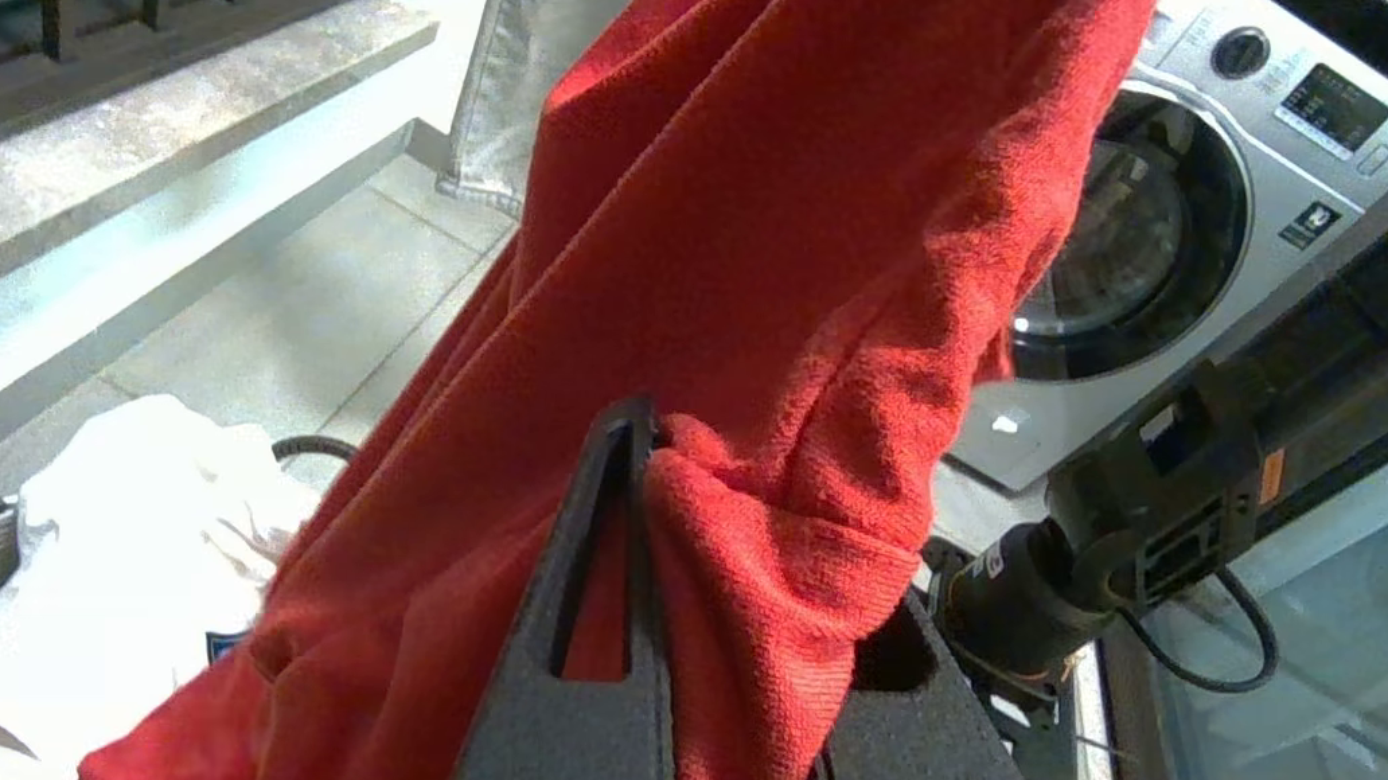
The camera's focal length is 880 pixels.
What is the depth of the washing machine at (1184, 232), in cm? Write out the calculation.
Real size ≈ 77.9 cm
Edge pixels: (1013, 488), (1318, 34)
Size in the image = sqrt((1318 - 1013)^2 + (488 - 34)^2) = 547 px
Depth = focal length * real size / size in the image = 880 * 77.9 / 547 = 125.3 cm
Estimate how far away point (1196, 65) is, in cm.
112.3
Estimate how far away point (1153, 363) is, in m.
1.385
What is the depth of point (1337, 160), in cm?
113.1
